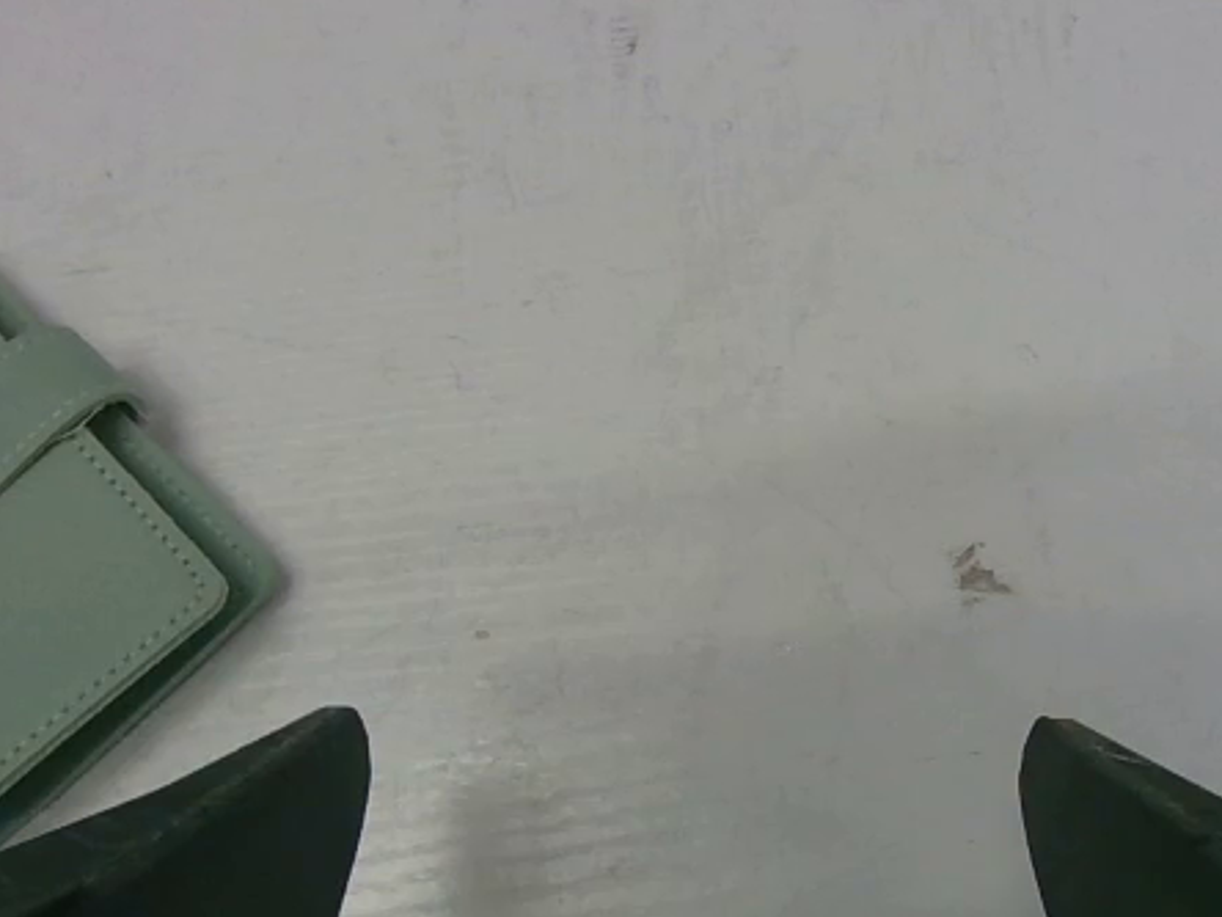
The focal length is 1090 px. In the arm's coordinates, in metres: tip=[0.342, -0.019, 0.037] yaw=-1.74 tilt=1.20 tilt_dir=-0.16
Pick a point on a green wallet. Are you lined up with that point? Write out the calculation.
Green wallet: at (45, 574)
Spot straight below the gripper: (699, 787)
Gap right in the picture ≈ -0.111 m
Gap up in the picture ≈ 0.033 m
Picture right, in the arm's axes = (cos(yaw), sin(yaw)) = (cos(-1.74), sin(-1.74)) = (-0.168, -0.986)
Picture up, in the arm's axes = (-sin(yaw), cos(yaw)) = (0.986, -0.168)
Move = gap right × picture right + gap up × picture up = -0.111 × (-0.168, -0.986) + 0.033 × (0.986, -0.168) = (0.051, 0.104) m
New position = tip + move = (0.342, -0.019) + (0.051, 0.104) = (0.393, 0.085) m
Length of the move = √(0.051² + 0.104²) = 0.116 m
Lined up (within 0.02 m)? 0.116 ≥ 0.02, so no
